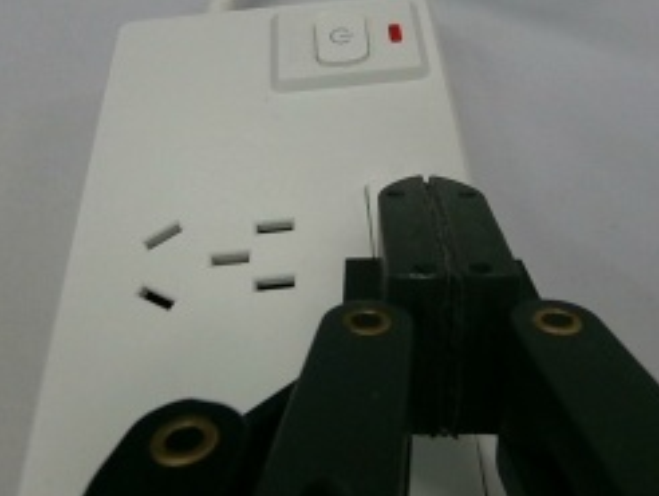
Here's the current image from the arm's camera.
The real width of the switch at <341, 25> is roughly 1.2 cm.
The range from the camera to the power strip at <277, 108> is 13.7 cm.
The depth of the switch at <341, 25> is 14.8 cm.
